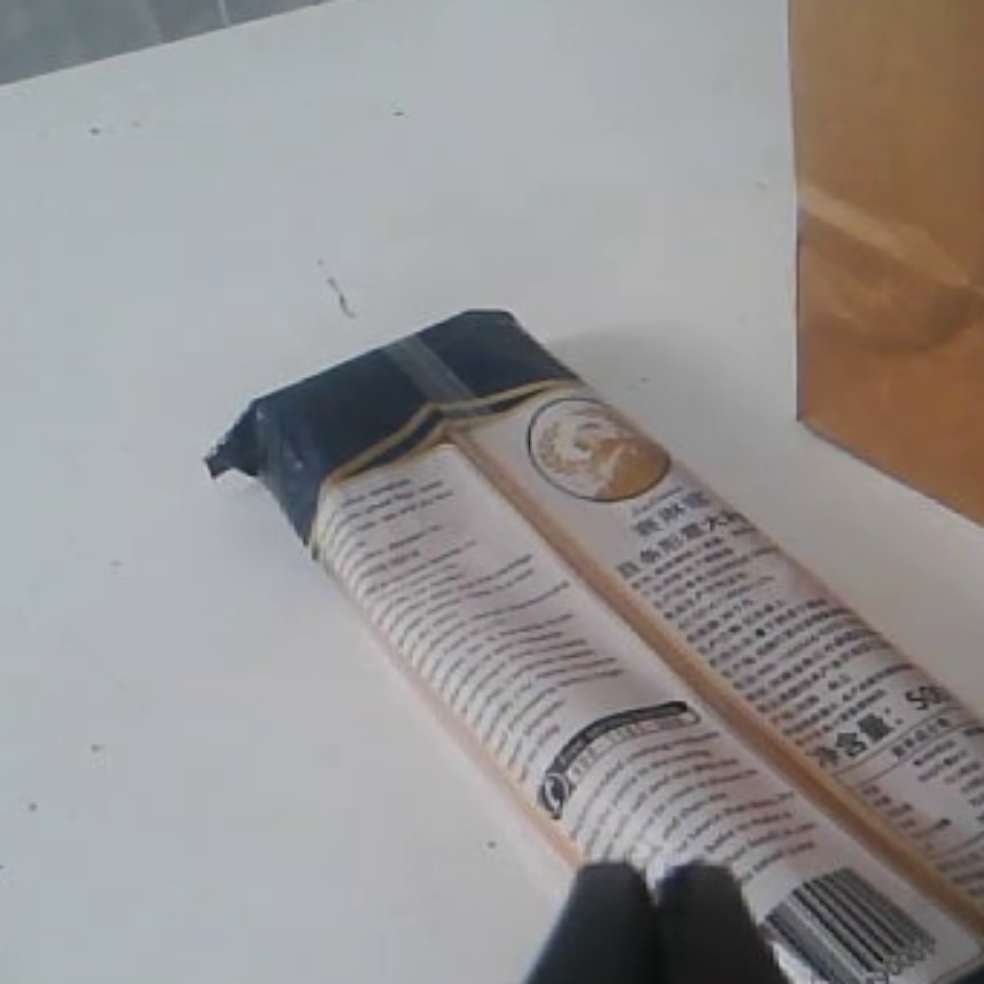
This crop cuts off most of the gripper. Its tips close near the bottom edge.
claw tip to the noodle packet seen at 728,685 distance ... 0.16m.
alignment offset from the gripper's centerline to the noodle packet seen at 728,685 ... 0.02m right, 0.04m down.
